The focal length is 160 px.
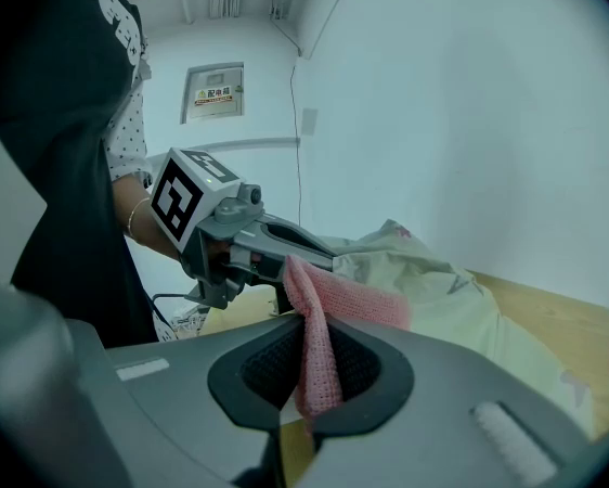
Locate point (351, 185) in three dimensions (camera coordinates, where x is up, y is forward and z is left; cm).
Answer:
(28.5, 75.2, -23.1)

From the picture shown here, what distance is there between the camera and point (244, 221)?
0.513 ft

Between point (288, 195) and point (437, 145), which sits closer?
point (437, 145)

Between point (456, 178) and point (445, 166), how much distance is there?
0.147ft

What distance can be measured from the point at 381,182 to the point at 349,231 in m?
0.345

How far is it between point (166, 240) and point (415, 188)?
59.7 cm

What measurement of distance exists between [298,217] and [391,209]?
752mm

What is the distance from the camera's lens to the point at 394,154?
470 mm

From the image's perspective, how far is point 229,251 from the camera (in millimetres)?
151

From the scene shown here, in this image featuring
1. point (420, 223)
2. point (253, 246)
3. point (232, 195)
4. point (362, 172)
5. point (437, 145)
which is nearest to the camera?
point (253, 246)

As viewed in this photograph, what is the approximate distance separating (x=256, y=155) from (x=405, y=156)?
96.8 cm

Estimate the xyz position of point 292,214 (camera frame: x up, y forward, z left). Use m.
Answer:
(0.218, 1.182, 0.092)

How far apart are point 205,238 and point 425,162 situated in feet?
1.805

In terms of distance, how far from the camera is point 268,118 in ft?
3.172

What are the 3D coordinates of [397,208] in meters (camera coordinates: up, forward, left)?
(0.123, 0.524, -0.331)

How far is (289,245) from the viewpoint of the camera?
0.501 feet

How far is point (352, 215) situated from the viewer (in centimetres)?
80.1

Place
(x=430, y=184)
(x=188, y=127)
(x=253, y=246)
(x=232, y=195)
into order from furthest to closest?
1. (x=188, y=127)
2. (x=430, y=184)
3. (x=232, y=195)
4. (x=253, y=246)

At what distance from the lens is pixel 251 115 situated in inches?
36.95

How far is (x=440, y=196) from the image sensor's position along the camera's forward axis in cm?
35.7

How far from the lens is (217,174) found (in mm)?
137

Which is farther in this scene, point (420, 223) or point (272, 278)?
point (420, 223)

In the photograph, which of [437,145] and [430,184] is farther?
[430,184]
